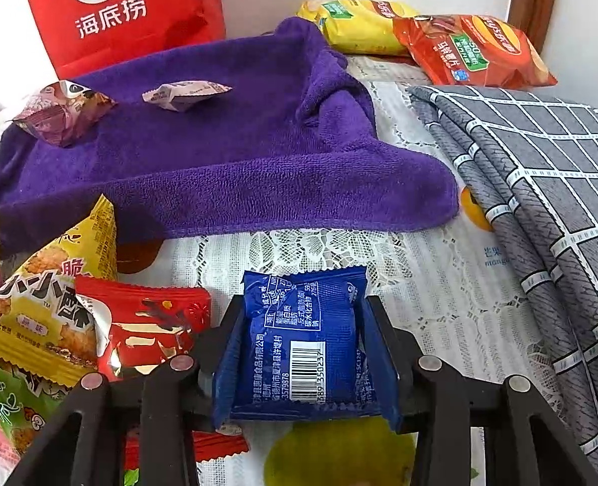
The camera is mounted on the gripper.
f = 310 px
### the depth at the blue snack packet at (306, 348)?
0.101 meters or so.

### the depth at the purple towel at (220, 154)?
0.184 meters or so.

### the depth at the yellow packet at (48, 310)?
0.077 meters or so.

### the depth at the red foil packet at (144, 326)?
0.094 meters or so.

